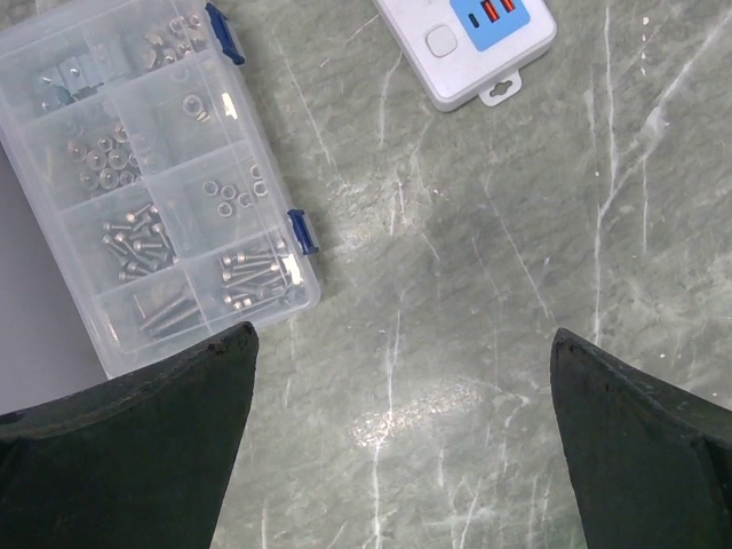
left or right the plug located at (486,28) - Right.
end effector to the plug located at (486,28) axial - 199 mm.
